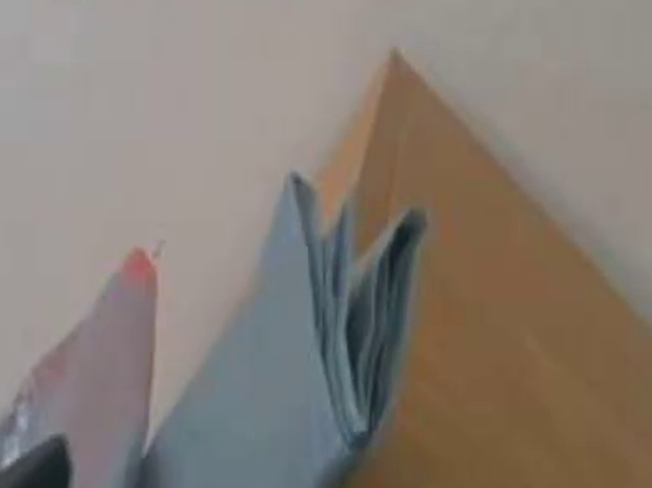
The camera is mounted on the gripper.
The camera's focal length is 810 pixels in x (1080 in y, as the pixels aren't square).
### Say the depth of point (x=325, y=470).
13.4 cm

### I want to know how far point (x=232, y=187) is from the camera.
44.6 cm

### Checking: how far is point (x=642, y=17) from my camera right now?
40.4 cm

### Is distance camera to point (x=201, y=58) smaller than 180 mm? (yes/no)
No

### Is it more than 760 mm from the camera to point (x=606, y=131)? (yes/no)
No

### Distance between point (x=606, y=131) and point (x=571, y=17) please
4.7 cm

